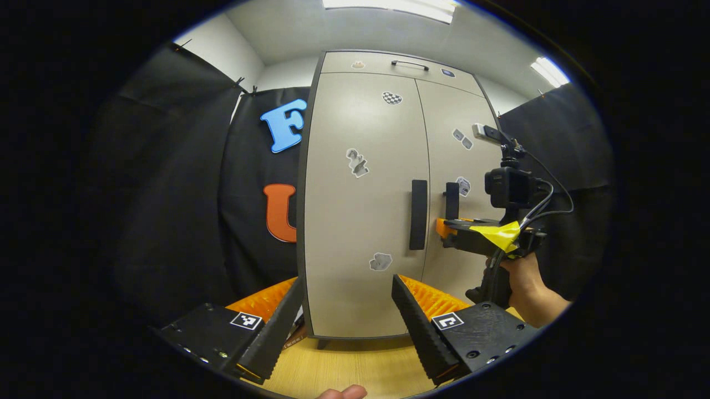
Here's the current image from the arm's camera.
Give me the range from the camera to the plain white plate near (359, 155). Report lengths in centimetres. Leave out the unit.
can't see any plain white plate
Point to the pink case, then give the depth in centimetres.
pink case not found
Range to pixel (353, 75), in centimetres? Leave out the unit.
32.5
